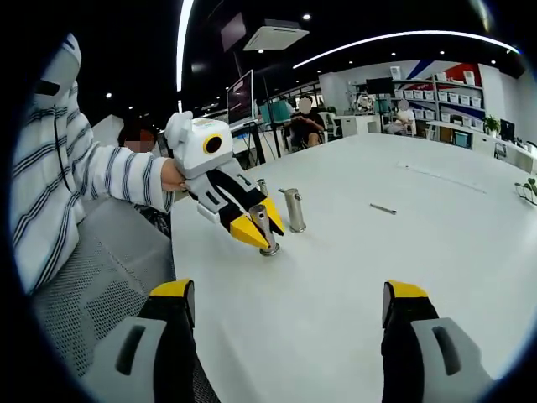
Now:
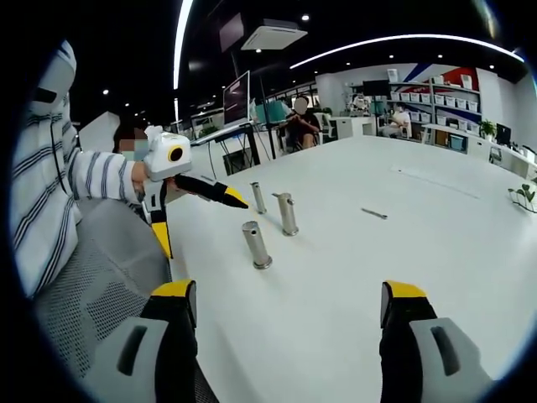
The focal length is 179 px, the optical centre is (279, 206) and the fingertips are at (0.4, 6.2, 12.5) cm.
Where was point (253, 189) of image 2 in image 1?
[260, 185]
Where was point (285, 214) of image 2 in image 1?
[292, 210]
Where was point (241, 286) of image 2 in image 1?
[246, 282]
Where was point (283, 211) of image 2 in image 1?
[290, 208]
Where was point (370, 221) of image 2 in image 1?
[377, 216]
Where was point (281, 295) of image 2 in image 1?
[286, 292]
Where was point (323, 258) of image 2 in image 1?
[331, 254]
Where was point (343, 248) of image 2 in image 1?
[351, 244]
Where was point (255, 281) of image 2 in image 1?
[260, 277]
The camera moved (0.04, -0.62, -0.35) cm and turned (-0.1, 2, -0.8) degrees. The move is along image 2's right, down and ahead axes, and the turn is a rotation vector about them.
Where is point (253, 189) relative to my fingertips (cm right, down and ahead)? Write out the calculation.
In image 1: (260, 185)
Lens distortion: small
With the camera's turn undone = (260, 185) rotated by (0.1, -2, 0.8) degrees = (254, 184)
Disparity in y = 184 - 189 = -5 px, too small to triangulate
Estimated depth: about 33.0 cm
Right of the camera = (x - centre x) * depth / focal length = (253 - 279) * 33.0 / 179 = -4.8 cm
Down from the camera = (y - centre y) * depth / focal length = (189 - 206) * 33.0 / 179 = -3.1 cm
From the fingertips = (right, down, depth) - fingertips = (-4.8, -3.1, 33.0) - (0.4, 6.2, 12.5) = (-5.2, -9.3, 20.5) cm
Is that point where the fingertips would close? no
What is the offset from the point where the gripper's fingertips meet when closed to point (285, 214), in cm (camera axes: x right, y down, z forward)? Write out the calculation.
In image 1: (292, 210)
Lens distortion: small
With the camera's turn undone = (292, 210) rotated by (0.1, -2, 0.8) degrees = (286, 210)
Disparity in y = 210 - 214 = -4 px, too small to triangulate
Estimated depth: about 26.1 cm
Right of the camera = (x - centre x) * depth / focal length = (285 - 279) * 26.1 / 179 = 0.9 cm
Down from the camera = (y - centre y) * depth / focal length = (214 - 206) * 26.1 / 179 = 1.2 cm
From the fingertips = (right, down, depth) - fingertips = (0.9, 1.2, 26.1) - (0.4, 6.2, 12.5) = (0.5, -5.0, 13.6) cm
Is that point where the fingertips would close? no
